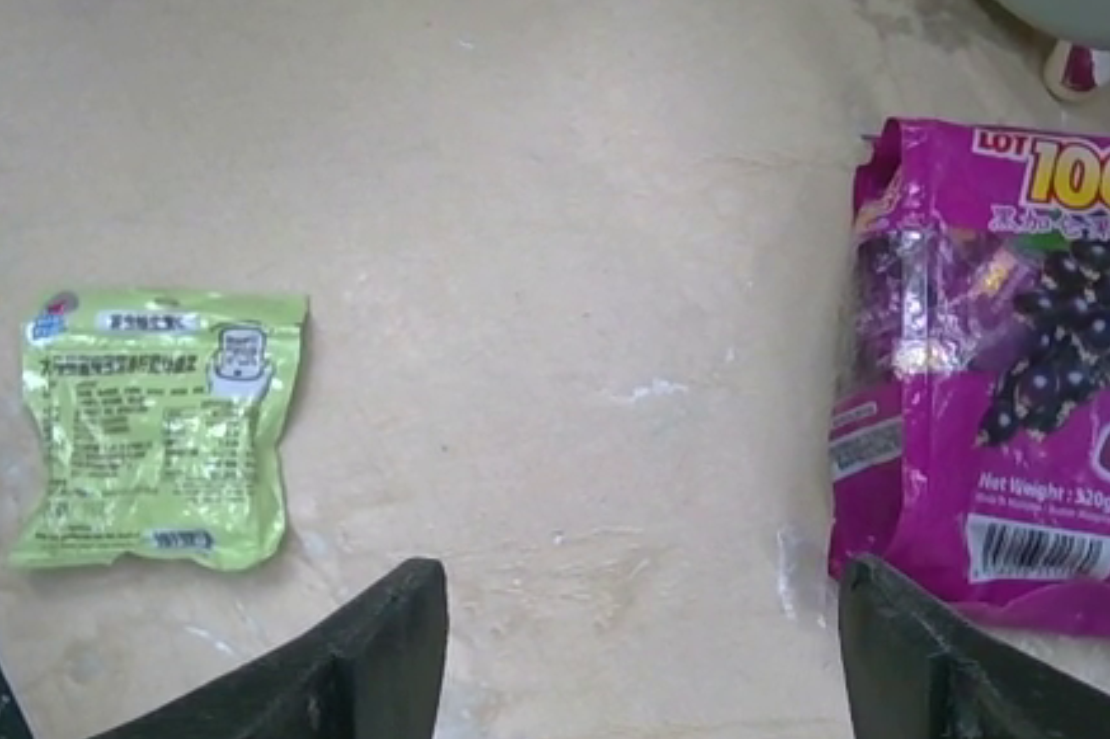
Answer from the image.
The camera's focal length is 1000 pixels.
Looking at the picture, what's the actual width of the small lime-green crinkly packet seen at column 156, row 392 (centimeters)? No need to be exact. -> About 7 cm.
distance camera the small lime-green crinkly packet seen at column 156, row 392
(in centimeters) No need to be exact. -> Roughly 33 cm from the viewpoint.
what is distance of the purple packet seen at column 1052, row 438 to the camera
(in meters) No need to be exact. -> That's 0.31 m.
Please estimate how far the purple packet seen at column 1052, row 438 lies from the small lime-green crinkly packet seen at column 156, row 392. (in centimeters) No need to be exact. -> They're about 29 cm apart.
